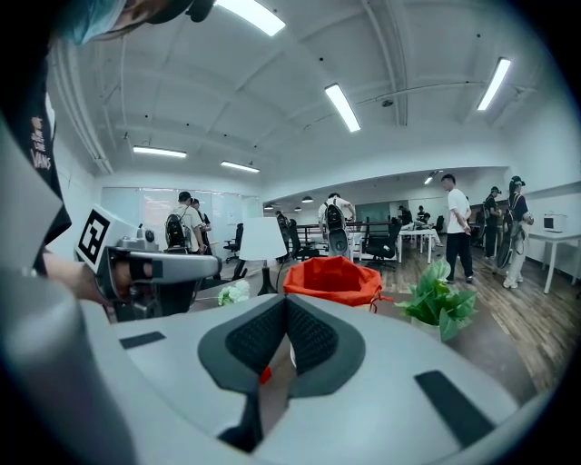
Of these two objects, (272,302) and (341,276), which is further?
(341,276)

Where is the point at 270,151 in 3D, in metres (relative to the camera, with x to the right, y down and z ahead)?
(-0.625, -2.692, 4.374)

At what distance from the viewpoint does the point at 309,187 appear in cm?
440.1

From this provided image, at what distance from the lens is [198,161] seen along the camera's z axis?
3861 millimetres

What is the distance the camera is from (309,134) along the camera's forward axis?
3508 mm

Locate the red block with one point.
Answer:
(264,374)

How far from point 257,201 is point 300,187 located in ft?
6.636

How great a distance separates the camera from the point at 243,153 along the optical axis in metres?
4.152

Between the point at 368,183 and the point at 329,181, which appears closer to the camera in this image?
the point at 329,181

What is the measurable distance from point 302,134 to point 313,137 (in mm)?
352

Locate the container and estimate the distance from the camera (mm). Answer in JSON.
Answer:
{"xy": [331, 274], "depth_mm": 332}

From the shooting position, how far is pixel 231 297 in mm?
467

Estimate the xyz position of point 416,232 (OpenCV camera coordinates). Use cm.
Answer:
(283.5, 8.0, 239.7)

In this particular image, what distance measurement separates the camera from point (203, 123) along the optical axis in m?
2.614

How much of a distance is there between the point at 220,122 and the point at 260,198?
3.357 metres

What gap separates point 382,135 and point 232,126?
3.914 metres

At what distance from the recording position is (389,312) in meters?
0.368

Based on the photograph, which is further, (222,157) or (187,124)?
(222,157)

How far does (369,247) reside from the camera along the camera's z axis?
2660 mm
